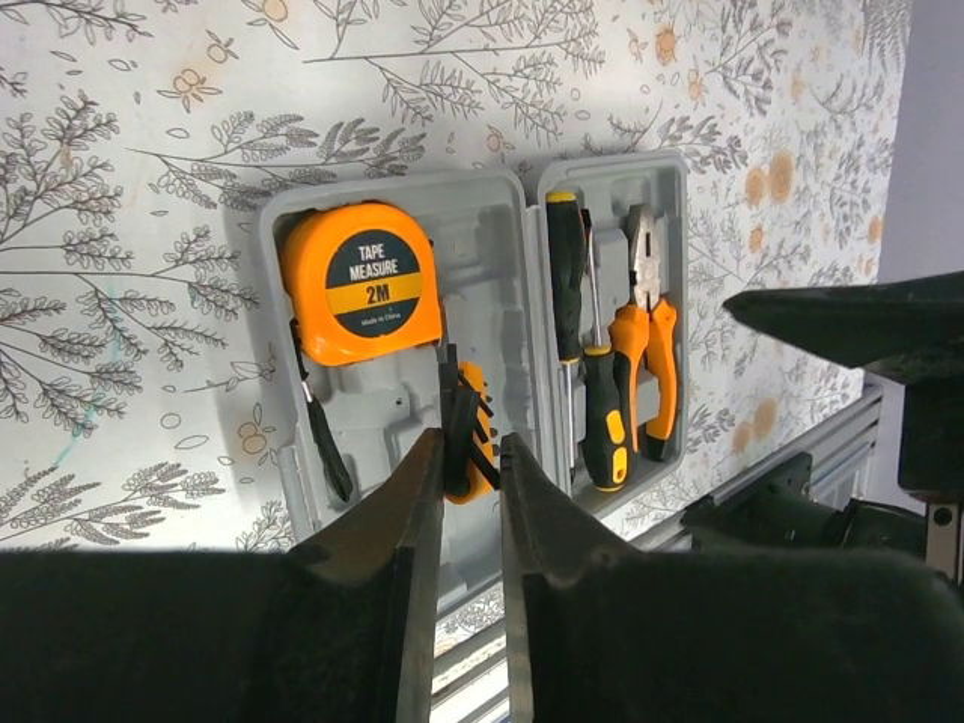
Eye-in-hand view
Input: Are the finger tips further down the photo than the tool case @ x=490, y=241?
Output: Yes.
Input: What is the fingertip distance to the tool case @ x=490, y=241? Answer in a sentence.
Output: It measures 14.5 cm.
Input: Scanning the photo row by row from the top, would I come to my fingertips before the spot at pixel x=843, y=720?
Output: Yes.
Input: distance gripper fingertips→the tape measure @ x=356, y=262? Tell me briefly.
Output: Estimated at 9.5 cm.
